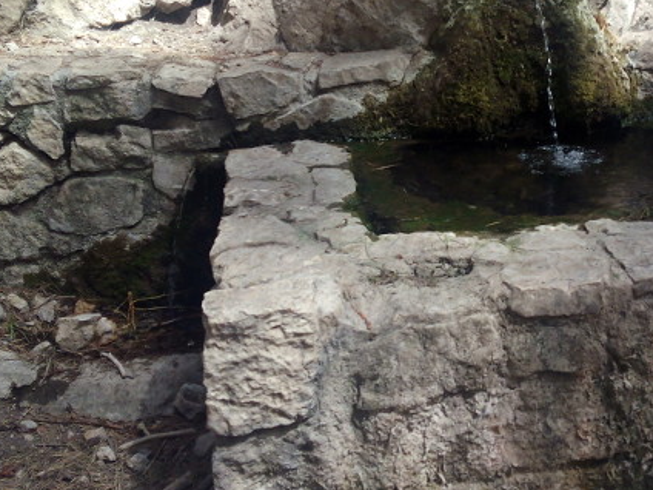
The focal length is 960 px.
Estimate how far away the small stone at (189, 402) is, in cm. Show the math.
Edge pixels: (189, 382), (189, 420)
Actual size: about 13.1 cm
Size in pixels = 420 - 382 = 38 px
Depth = focal length * actual size / size in pixels = 960 * 13.1 / 38 = 330.9 cm
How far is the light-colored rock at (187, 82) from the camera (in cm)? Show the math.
Edge pixels: (151, 79), (214, 80)
Actual size: about 24.5 cm
Size in pixels = sqrt((214 - 151)^2 + (80 - 79)^2) = 63 px
Depth = focal length * actual size / size in pixels = 960 * 24.5 / 63 = 373.3 cm
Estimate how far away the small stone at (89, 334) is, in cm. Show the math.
Edge pixels: (54, 337), (116, 326)
Actual size: about 23.9 cm
Size in pixels = sqrt((116 - 54)^2 + (337 - 326)^2) = 63 px
Depth = focal length * actual size / size in pixels = 960 * 23.9 / 63 = 364.2 cm
